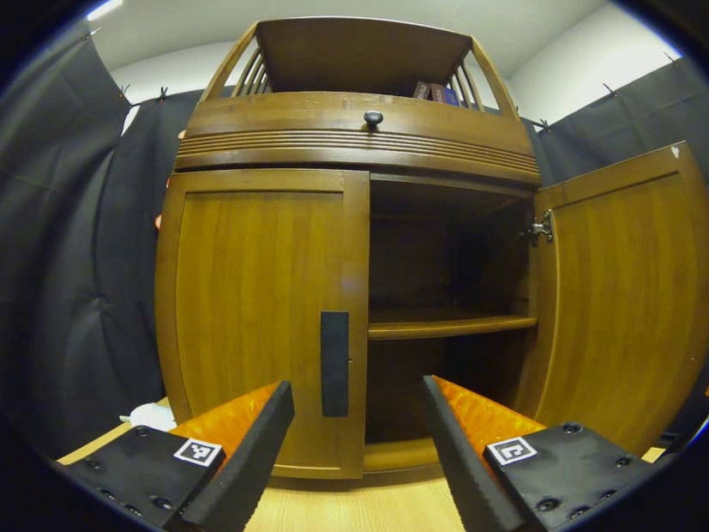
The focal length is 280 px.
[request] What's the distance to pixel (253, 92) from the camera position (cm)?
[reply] about 56.0cm
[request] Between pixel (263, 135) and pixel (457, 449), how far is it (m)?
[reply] about 0.403m
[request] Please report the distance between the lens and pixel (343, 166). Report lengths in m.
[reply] about 0.331m
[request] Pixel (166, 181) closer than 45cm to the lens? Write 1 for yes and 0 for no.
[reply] 0
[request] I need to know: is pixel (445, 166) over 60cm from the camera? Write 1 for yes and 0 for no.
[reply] 0
